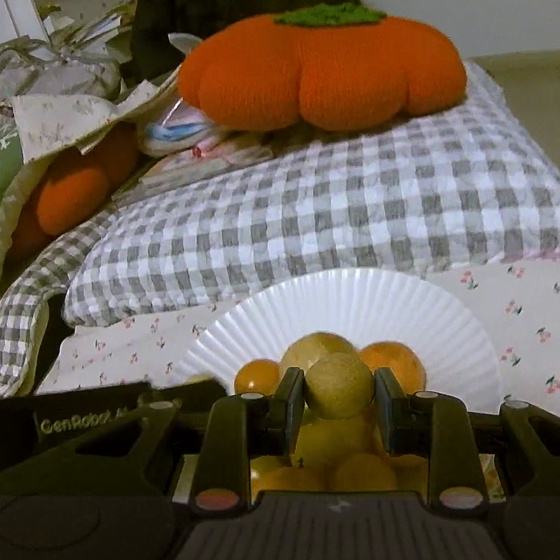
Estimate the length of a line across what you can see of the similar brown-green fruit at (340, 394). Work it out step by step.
Actual size ≈ 2.4 cm
Endpoints: (337, 352), (342, 419)
Apparent size = √((342 − 337)² + (419 − 352)²) = 67 px
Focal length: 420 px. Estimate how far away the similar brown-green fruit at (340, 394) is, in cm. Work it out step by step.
Distance = focal length × actual size ÷ apparent size = 420 × 2.4 ÷ 67 = 15.0 cm
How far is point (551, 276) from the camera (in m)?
0.288
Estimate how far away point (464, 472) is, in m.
0.063
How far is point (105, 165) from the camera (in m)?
0.566
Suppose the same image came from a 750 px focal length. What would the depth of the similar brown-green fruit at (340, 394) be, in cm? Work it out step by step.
Distance = focal length × actual size ÷ apparent size = 750 × 2.4 ÷ 67 = 26.9 cm
